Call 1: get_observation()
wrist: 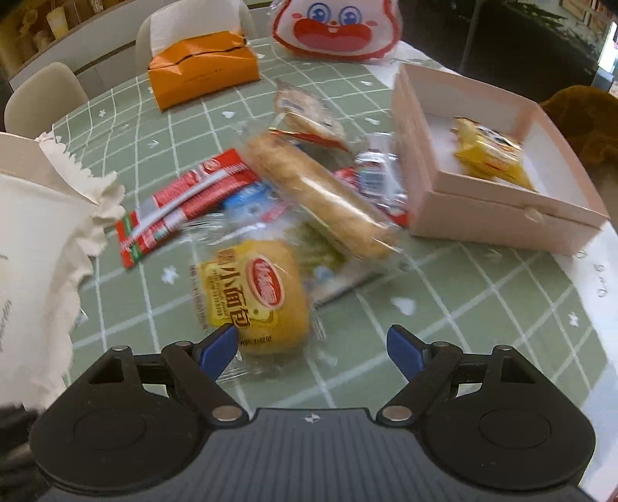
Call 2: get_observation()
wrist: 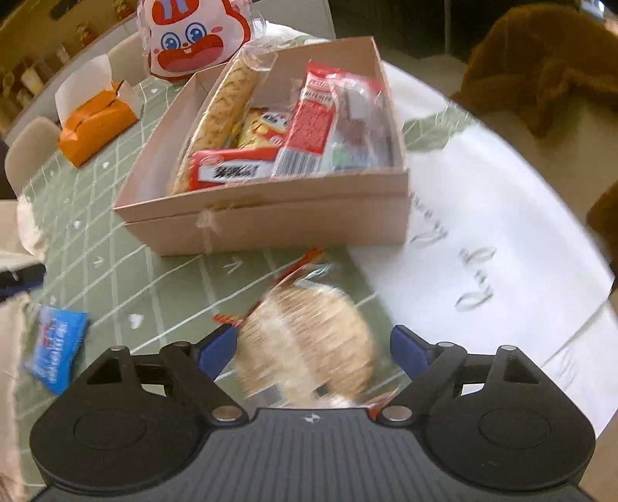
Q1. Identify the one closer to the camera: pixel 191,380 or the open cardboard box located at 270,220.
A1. pixel 191,380

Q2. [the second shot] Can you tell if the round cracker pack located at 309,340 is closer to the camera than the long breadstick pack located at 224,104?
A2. yes

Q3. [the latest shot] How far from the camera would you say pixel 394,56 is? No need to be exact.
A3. roughly 1685 millimeters

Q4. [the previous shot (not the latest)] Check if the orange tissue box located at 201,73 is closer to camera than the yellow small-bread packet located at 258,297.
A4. no

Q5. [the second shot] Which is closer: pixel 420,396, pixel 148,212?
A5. pixel 420,396

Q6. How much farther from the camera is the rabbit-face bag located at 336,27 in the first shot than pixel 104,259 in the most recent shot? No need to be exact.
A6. 88 millimeters

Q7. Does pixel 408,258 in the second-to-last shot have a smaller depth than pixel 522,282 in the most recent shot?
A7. no

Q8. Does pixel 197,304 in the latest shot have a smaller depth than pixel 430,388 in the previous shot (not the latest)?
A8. no

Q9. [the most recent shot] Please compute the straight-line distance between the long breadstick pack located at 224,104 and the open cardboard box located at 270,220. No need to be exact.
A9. roughly 114 millimeters

